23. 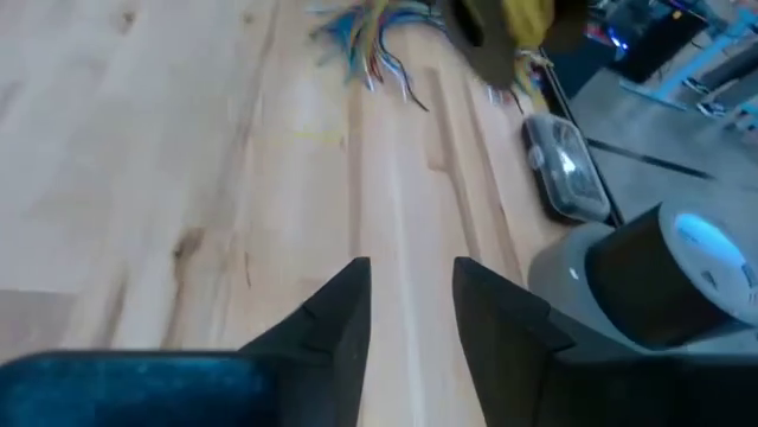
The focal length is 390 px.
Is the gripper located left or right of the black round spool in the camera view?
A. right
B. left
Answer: B. left
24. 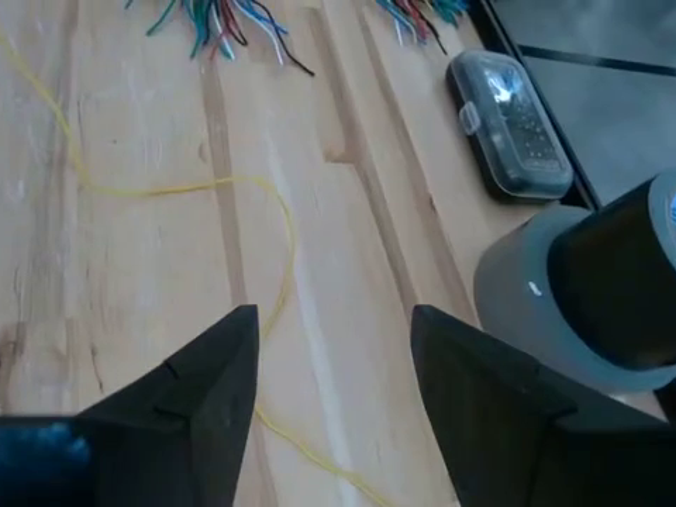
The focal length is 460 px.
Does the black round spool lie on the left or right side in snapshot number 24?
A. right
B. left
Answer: A. right
